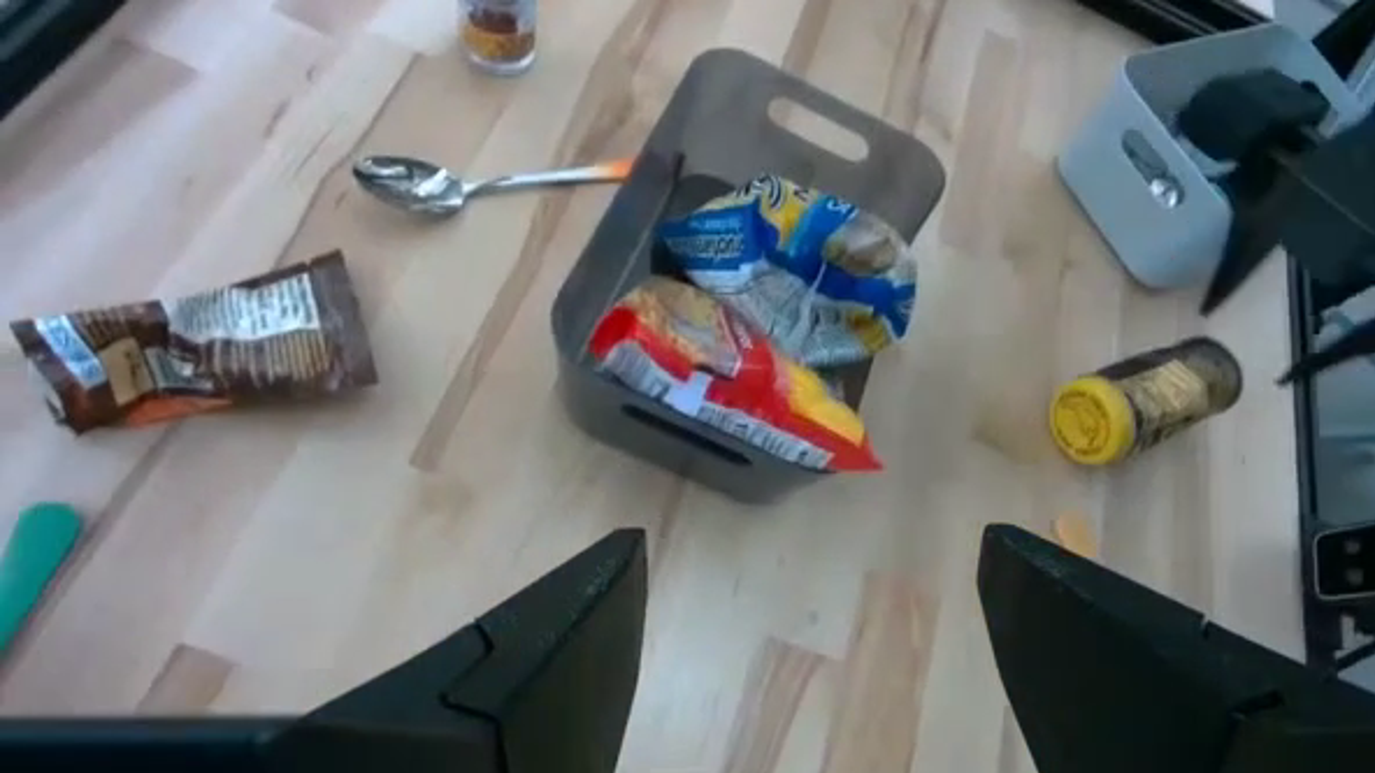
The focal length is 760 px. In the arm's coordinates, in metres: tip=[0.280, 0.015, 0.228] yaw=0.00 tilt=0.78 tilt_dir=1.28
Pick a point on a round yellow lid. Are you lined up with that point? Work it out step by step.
Round yellow lid: pixel (1092, 416)
Spot straight below the gripper: (624, 675)
Offset right in the picture ≈ 0.241 m
Offset up in the picture ≈ 0.135 m
Picture right, in the arm's axes = (cos(yaw), sin(yaw)) = (cos(0.00), sin(0.00)) = (1.000, 0.000)
Picture up, in the arm's axes = (-sin(yaw), cos(yaw)) = (0.000, 1.000)
Move = offset right · picture right + offset up · picture up = 0.241 · (1.000, 0.000) + 0.135 · (0.000, 1.000) = (0.241, 0.135) m
New position = tip + move = (0.280, 0.015) + (0.241, 0.135) = (0.521, 0.150) m
Length of the move = √(0.241² + 0.135²) = 0.276 m
Lined up (within 0.02 m)? 0.276 ≥ 0.02, so no
